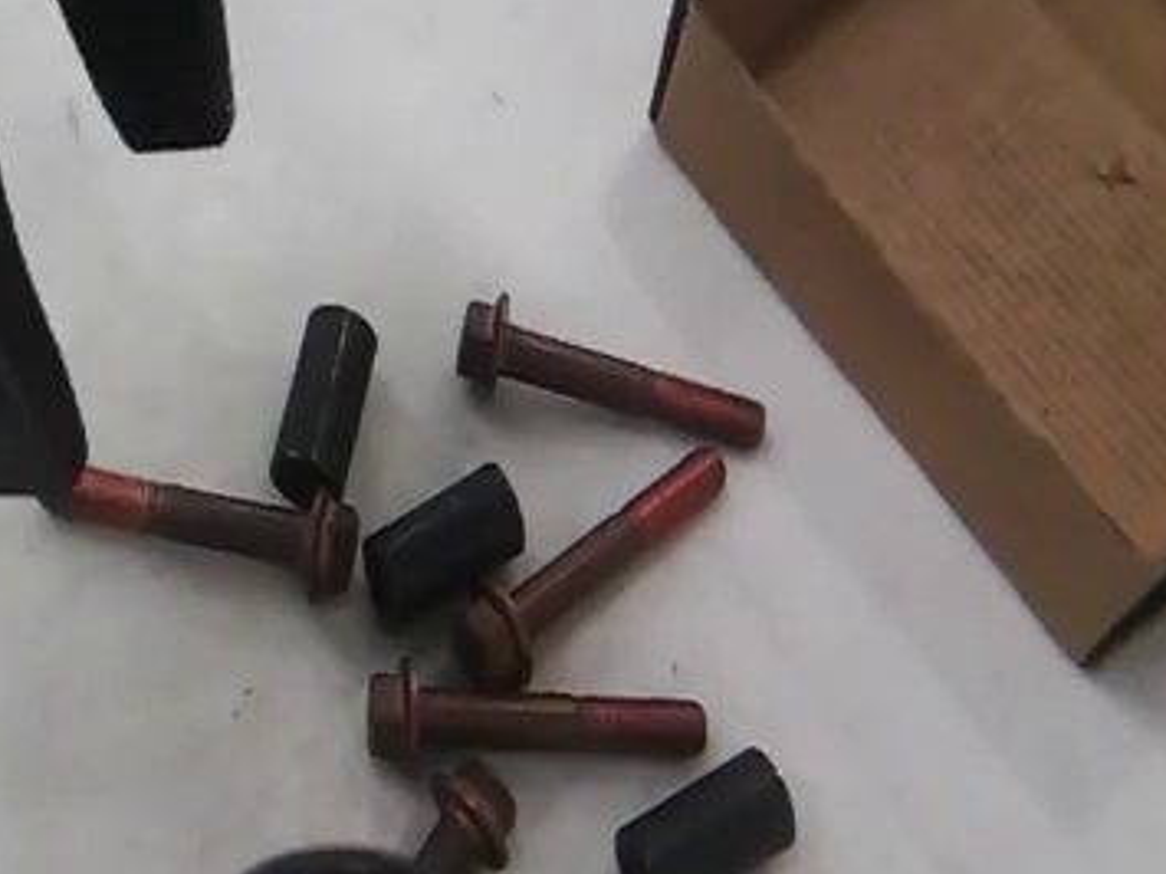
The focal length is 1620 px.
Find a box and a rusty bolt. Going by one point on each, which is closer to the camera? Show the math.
Box: pixel (1026, 100), depth ≈ 36.0 cm
Rusty bolt: pixel (412, 717), depth ≈ 29.0 cm
Comparison: 29.0 < 36.0
Answer: rusty bolt
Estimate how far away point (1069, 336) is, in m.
0.336
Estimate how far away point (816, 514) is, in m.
0.325
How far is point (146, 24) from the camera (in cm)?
23.5
